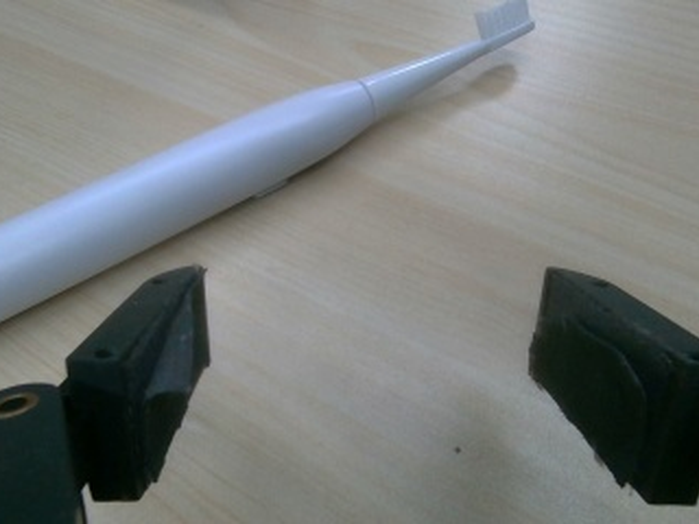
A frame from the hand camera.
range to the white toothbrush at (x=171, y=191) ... 145 millimeters
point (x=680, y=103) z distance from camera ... 196 millimeters
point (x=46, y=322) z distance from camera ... 139 millimeters
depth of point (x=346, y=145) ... 180 millimeters
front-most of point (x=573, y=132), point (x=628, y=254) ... Point (x=628, y=254)
